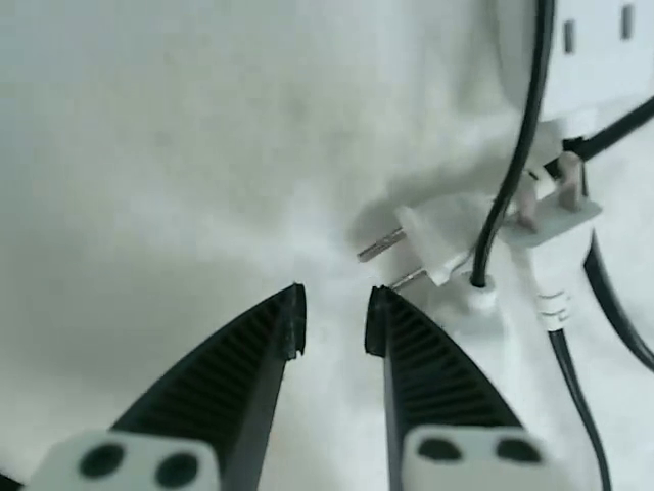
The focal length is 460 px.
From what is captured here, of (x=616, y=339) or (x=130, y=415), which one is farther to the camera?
(x=616, y=339)

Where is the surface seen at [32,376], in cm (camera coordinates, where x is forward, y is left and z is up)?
(16.2, 10.0, -4.8)

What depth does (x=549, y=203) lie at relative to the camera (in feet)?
0.440

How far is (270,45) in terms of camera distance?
0.125 m

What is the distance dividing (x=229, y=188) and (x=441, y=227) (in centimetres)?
6.3

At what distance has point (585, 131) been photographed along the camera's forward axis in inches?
4.98

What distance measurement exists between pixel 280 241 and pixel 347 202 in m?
0.024

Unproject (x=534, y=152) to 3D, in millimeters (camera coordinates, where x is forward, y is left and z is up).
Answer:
(131, -60, 24)

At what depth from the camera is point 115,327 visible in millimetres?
154

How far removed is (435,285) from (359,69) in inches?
2.71

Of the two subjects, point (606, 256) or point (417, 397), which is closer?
point (417, 397)

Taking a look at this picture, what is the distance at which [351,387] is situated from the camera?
0.525 feet

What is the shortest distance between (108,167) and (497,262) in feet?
0.393

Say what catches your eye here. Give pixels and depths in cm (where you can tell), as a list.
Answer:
- white outlet socket (603, 57)
- loose two-prong plug (435, 237): 13.3 cm

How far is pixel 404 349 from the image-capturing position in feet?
0.343

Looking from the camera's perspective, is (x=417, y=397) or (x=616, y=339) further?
(x=616, y=339)

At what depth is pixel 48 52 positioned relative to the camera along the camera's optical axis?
0.415ft

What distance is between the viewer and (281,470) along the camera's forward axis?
0.568 ft
